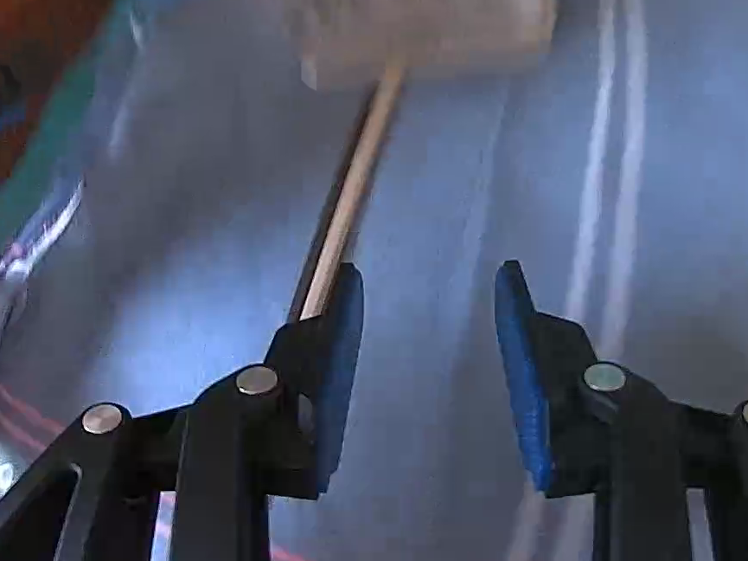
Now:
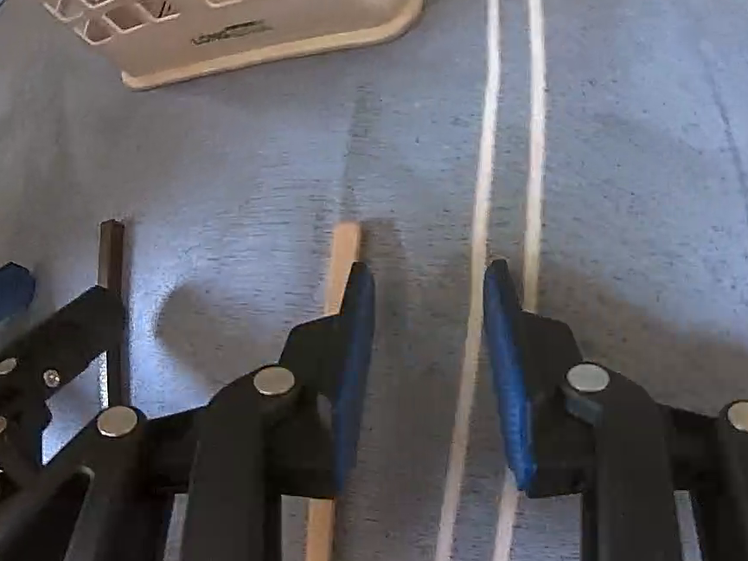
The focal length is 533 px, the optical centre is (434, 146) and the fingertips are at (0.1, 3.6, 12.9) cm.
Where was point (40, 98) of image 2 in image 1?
[216, 74]
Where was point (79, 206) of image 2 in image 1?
[246, 177]
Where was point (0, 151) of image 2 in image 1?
[170, 116]
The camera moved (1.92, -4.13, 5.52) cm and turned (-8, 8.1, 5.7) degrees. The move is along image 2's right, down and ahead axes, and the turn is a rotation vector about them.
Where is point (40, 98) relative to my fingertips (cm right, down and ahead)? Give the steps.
In image 1: (216, 74)
Lens distortion: too large to triangulate
Estimated depth ≈ 20.9 cm
Right of the camera ≈ -19.5 cm
Down from the camera ≈ -2.4 cm
From the fingertips = (right, down, depth) - fingertips = (-19.5, -2.4, 20.9) - (0.1, 3.6, 12.9) = (-19.6, -6.0, 8.0) cm
Between the fingers? no
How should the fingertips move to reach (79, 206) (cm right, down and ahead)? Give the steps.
In image 1: (246, 177)
Lens distortion: too large to triangulate
Estimated depth ≈ 17.9 cm
Right of the camera ≈ -14.3 cm
Down from the camera ≈ 2.4 cm
From the fingertips = (right, down, depth) - fingertips = (-14.3, 2.4, 17.9) - (0.1, 3.6, 12.9) = (-14.4, -1.2, 5.0) cm
Between the fingers? no
